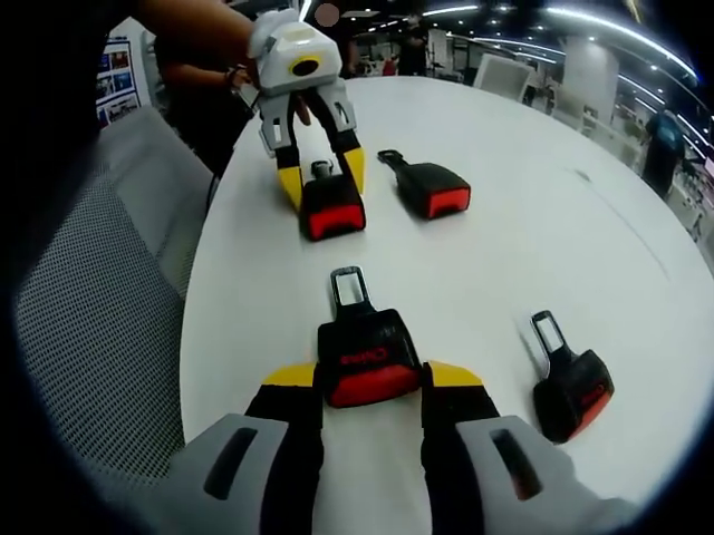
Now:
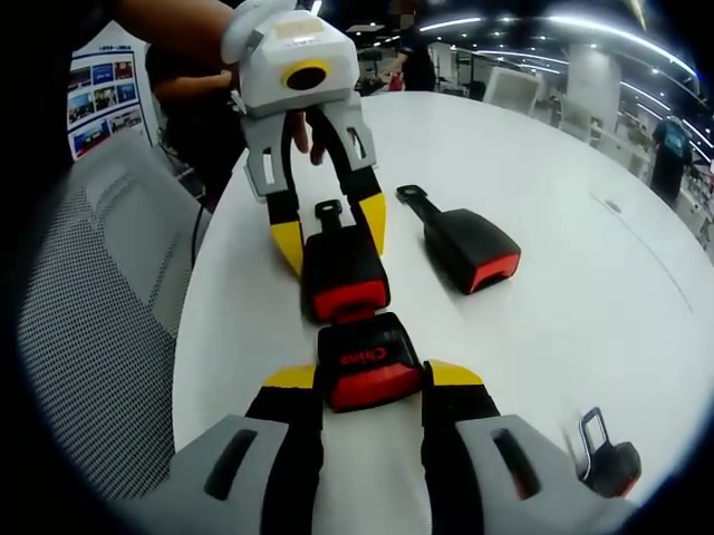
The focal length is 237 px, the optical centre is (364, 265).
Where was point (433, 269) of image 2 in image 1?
[401, 206]
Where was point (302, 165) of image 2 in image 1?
[303, 134]
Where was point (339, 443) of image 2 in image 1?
[323, 319]
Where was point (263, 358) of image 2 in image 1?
[268, 266]
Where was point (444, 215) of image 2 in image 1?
[412, 167]
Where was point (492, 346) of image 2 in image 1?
[446, 257]
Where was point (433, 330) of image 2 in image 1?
[398, 244]
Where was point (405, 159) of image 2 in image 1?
[389, 133]
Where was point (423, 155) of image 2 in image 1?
[405, 130]
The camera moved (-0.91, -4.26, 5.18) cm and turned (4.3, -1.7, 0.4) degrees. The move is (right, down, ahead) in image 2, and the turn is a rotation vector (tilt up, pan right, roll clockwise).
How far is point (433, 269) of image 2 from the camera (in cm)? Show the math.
Match in image 1: (401, 206)
Lens distortion: small
With the camera's turn undone = (401, 206) rotated by (-4.3, 1.7, -0.4) degrees = (407, 224)
Shift in y = 224 - 269 = -45 px
Pixels from centre = 224 - 265 = -41 px
Depth = (focal length * move down - pixels from centre * move ahead) / shift = (237 * (-4.26) - (-41) * 5.18) / (-45) = (-1009.62 - (-212.38)) / (-45) = -797.24 / (-45) = 17.7 cm
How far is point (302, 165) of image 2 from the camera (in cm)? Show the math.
Match in image 1: (303, 134)
Lens distortion: too large to triangulate
Depth by eye: about 33.9 cm
